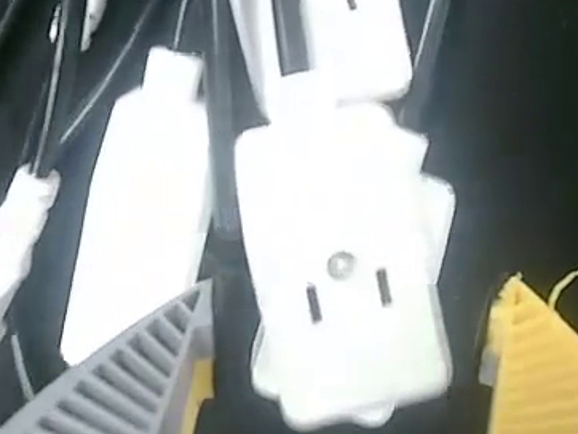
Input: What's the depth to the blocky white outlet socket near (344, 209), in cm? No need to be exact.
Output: Depth: 12 centimeters.
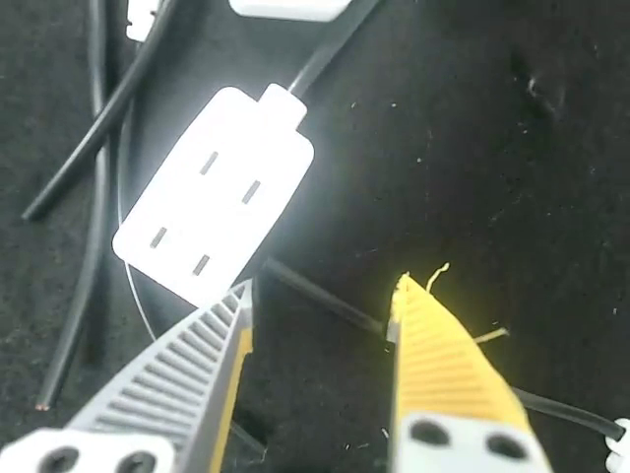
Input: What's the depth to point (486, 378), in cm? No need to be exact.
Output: Depth: 9 centimeters.
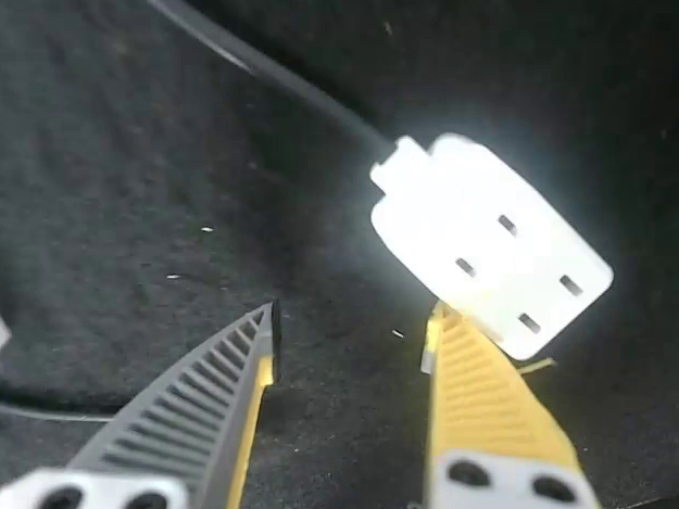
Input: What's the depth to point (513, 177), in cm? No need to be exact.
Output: Depth: 11 centimeters.
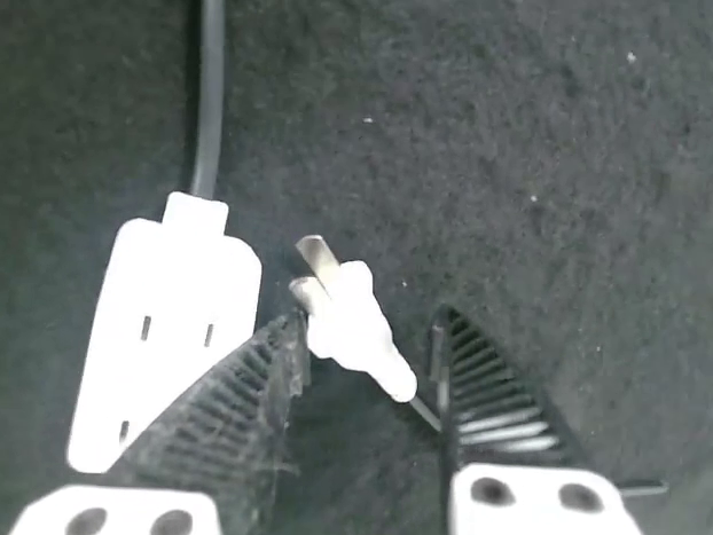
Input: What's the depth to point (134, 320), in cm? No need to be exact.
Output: Depth: 11 centimeters.
